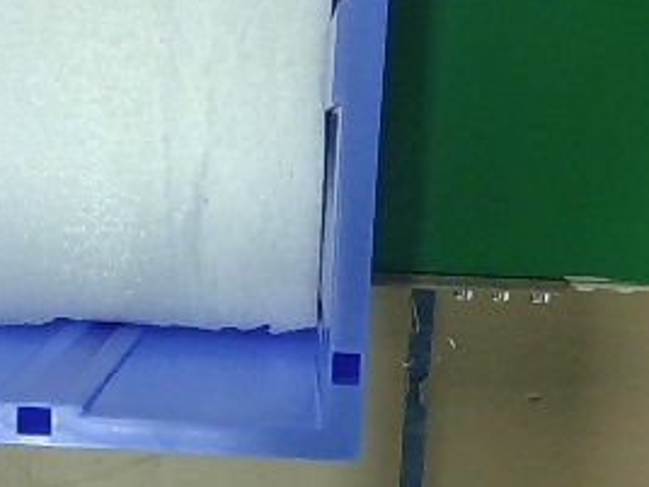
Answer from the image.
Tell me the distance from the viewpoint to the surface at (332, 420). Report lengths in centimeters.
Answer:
roughly 34.5cm
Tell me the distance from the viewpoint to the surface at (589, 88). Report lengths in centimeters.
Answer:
roughly 40.1cm
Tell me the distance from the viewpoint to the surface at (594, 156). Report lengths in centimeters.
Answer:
roughly 40.3cm
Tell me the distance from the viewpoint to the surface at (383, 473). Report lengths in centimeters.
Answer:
roughly 48.9cm
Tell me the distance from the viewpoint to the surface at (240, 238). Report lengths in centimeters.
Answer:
roughly 44.3cm
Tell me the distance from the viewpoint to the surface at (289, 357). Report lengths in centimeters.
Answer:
roughly 42.8cm
